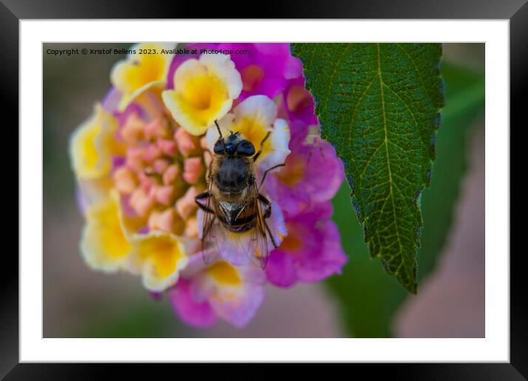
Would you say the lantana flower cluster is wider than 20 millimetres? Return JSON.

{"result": true}

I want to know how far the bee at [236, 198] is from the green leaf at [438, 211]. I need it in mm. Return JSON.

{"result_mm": 38}

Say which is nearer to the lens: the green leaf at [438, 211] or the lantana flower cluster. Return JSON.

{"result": "lantana flower cluster"}

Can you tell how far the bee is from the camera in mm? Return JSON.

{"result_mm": 95}

